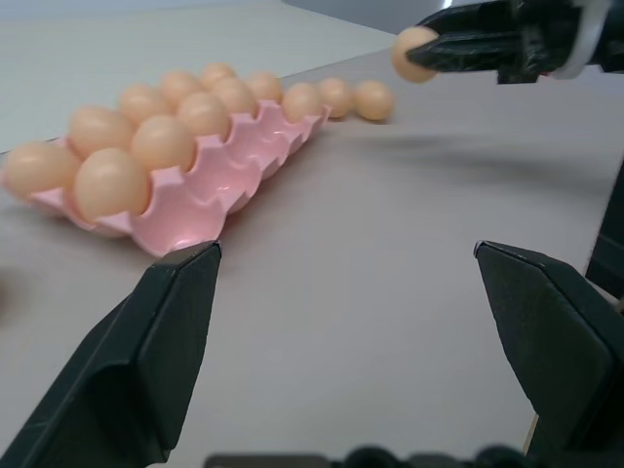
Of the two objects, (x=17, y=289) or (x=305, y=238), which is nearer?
(x=17, y=289)

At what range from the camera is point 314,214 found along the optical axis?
0.27 meters

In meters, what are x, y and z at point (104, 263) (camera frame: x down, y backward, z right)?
(0.016, -0.212, -0.115)

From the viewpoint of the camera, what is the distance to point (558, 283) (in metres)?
0.07

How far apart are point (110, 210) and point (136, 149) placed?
0.05 meters

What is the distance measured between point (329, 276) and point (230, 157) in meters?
0.12

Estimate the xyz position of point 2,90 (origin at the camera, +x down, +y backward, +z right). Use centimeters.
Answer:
(-14.3, -37.0, -30.3)

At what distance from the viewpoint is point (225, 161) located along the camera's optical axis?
26.0 centimetres

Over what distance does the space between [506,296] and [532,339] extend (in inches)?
0.50

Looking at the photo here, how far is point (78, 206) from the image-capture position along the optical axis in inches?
8.21

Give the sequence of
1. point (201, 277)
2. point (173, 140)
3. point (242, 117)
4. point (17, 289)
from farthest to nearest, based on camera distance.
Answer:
point (242, 117)
point (173, 140)
point (17, 289)
point (201, 277)

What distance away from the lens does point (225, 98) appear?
0.30m

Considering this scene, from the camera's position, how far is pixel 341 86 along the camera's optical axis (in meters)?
0.39

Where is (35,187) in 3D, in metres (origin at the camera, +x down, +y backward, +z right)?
(-0.027, -0.208, -0.152)

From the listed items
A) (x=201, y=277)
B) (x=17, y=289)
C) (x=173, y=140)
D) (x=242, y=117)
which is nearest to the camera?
(x=201, y=277)

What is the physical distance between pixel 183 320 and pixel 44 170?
0.626 ft

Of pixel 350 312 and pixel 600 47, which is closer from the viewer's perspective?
pixel 350 312

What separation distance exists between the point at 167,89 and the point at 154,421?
30.5cm

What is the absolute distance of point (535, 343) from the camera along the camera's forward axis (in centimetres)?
7.6

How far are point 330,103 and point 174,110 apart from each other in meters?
0.16

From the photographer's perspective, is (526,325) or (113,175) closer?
(526,325)

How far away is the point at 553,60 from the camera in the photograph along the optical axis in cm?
25.1

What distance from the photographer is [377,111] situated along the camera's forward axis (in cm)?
39.5
